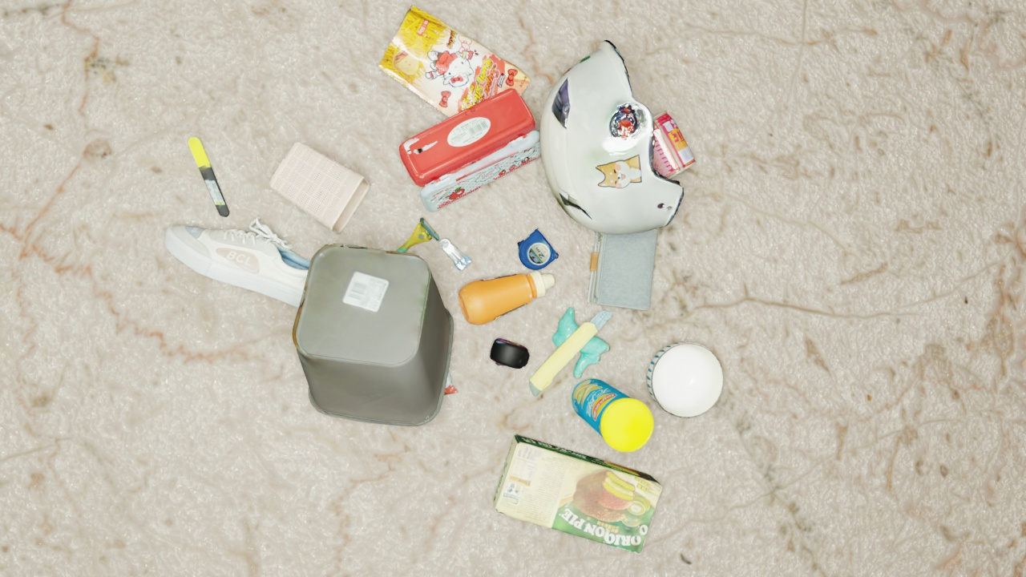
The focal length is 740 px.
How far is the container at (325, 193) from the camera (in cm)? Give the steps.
Edge pixels: (281, 161), (356, 210)
Actual size across the view: about 13.0 cm
Apparent size = sqrt((356 - 281)^2 + (210 - 161)^2) = 90 px
Depth = focal length * actual size / apparent size = 740 * 13.0 / 90 = 106.9 cm
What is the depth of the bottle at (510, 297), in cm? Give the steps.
Edge pixels: (461, 309), (554, 278)
Actual size across the view: about 15.0 cm
Apparent size = sqrt((554 - 461)^2 + (309 - 278)^2) = 98 px
Depth = focal length * actual size / apparent size = 740 * 15.0 / 98 = 113.3 cm
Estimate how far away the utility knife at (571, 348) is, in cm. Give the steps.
Edge pixels: (604, 310), (531, 390)
Actual size across the view: about 16.6 cm
Apparent size = sqrt((604 - 531)^2 + (390 - 310)^2) = 108 px
Depth = focal length * actual size / apparent size = 740 * 16.6 / 108 = 113.7 cm
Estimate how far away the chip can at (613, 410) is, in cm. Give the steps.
Edge pixels: (582, 380), (645, 443)
Actual size across the view: about 13.0 cm
Apparent size = sqrt((645 - 582)^2 + (443 - 380)^2) = 89 px
Depth = focal length * actual size / apparent size = 740 * 13.0 / 89 = 108.1 cm
